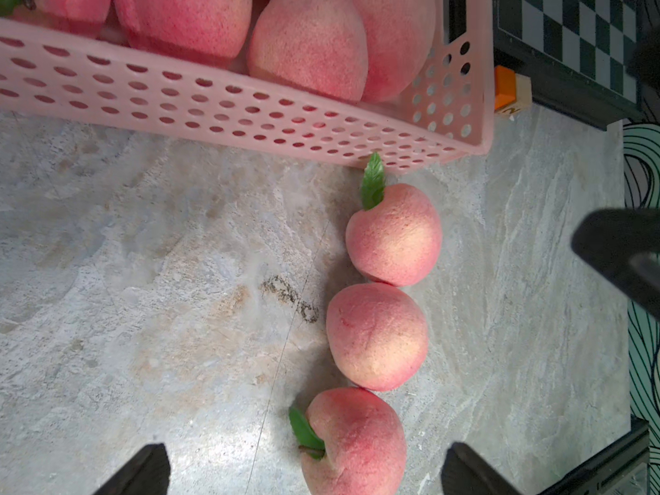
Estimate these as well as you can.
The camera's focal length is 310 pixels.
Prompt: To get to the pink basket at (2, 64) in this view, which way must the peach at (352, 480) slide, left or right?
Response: left

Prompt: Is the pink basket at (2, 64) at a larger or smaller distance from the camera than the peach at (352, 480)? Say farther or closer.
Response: closer

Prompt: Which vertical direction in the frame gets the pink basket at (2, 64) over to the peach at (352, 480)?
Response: down

